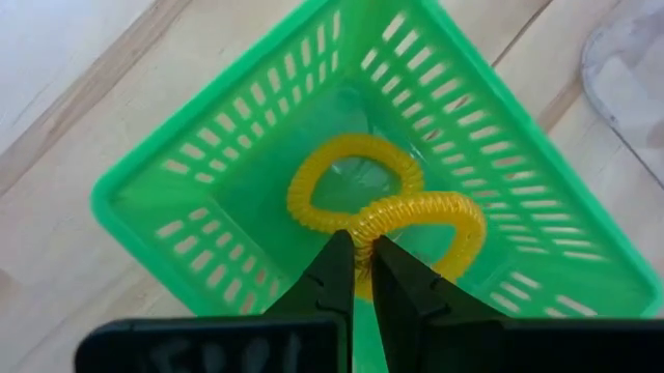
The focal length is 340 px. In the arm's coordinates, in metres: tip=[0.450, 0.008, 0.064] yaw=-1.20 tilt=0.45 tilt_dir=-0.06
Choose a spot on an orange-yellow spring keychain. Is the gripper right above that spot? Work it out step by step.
Orange-yellow spring keychain: at (413, 207)
Where the gripper would land: (336, 236)
Gap right in the picture ~ 0.016 m
Gap up in the picture ~ 0.013 m
Picture right, in the arm's axes = (cos(yaw), sin(yaw)) = (cos(-1.20), sin(-1.20)) = (0.362, -0.932)
Picture up, in the arm's axes = (-sin(yaw), cos(yaw)) = (0.932, 0.362)
Move = gap right * picture right + gap up * picture up = 0.016 * (0.362, -0.932) + 0.013 * (0.932, 0.362) = (0.018, -0.010) m
New position = tip + move = (0.450, 0.008) + (0.018, -0.010) = (0.468, -0.002) m
Length of the move = sqrt(0.018**2 + (-0.010)**2) = 0.021 m
Lined up (within 0.02 m)? 0.021 >= 0.02, so no
